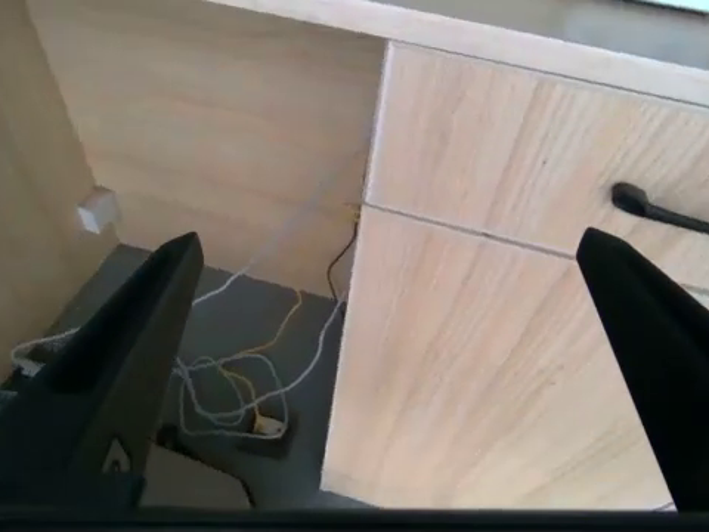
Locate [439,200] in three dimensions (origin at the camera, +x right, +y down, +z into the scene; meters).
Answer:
(0.063, -0.049, 0.364)

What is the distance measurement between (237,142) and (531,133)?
0.825 metres

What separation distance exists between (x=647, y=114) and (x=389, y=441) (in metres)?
0.629

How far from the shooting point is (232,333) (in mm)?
1244

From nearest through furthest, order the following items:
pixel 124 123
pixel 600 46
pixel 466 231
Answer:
pixel 600 46, pixel 466 231, pixel 124 123

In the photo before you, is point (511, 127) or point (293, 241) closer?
point (511, 127)

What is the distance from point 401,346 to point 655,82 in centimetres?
36.7

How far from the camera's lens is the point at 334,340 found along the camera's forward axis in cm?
125.9

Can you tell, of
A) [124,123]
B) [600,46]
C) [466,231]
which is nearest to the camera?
[600,46]

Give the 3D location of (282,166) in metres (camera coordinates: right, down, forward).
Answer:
(-0.154, -0.214, 1.040)

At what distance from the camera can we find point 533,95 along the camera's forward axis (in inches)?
11.13

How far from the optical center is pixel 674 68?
0.909 feet

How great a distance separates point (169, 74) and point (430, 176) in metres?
0.785

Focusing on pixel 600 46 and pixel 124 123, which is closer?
pixel 600 46

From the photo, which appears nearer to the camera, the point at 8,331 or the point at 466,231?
the point at 466,231

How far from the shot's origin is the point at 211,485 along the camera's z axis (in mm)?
1035

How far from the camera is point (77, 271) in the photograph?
1.254 meters

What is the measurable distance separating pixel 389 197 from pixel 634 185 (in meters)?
0.167

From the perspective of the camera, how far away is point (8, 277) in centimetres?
104.5

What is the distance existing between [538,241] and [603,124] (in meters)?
0.111

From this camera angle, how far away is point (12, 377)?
3.752 ft

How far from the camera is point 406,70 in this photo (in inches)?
11.26

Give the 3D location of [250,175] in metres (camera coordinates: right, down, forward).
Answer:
(-0.233, -0.203, 1.083)
